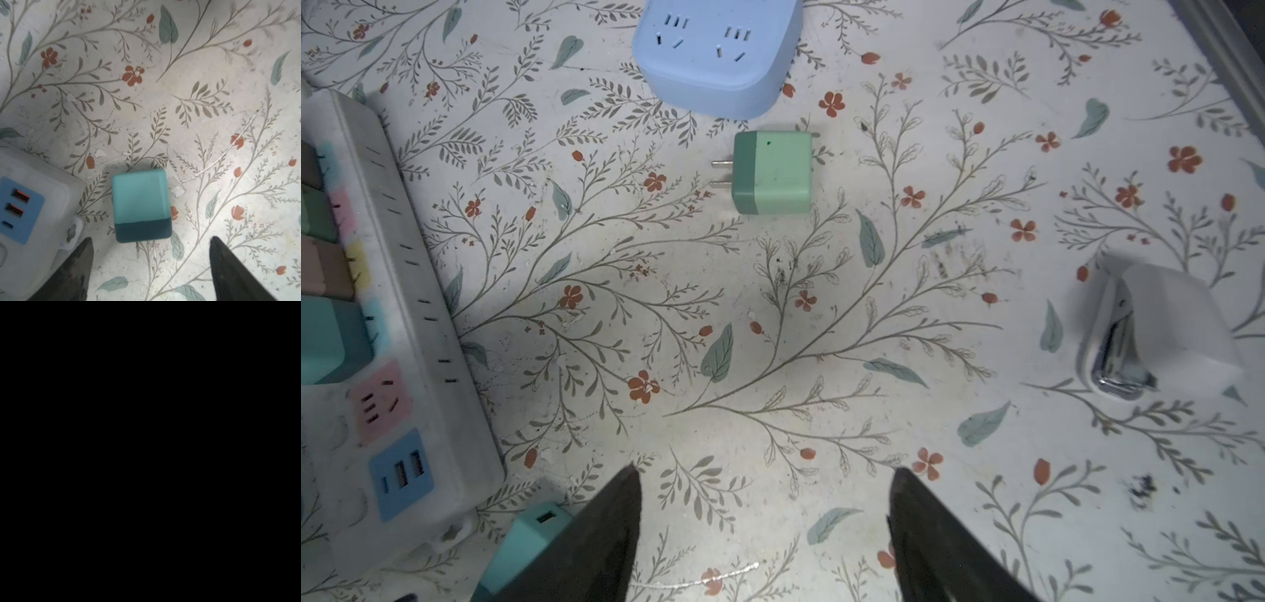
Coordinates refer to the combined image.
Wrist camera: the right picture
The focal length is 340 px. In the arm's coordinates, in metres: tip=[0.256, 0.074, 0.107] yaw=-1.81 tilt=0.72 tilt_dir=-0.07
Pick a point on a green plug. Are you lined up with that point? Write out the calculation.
Green plug: pixel (773, 172)
Where the gripper would land if it went straight down: (787, 433)
Gap right in the image ≈ -0.002 m
Gap up in the image ≈ 0.133 m
Image right, in the arm's axes = (cos(yaw), sin(yaw)) = (cos(-1.81), sin(-1.81)) = (-0.237, -0.972)
Image up, in the arm's axes = (-sin(yaw), cos(yaw)) = (0.972, -0.237)
Move = gap right × image right + gap up × image up = -0.002 × (-0.237, -0.972) + 0.133 × (0.972, -0.237) = (0.130, -0.030) m
Goal = tip + move = (0.256, 0.074) + (0.130, -0.030) = (0.386, 0.044) m
Length of the move = √(0.130² + (-0.030)²) = 0.133 m
Lined up (within 0.02 m)? 0.133 ≥ 0.02, so no
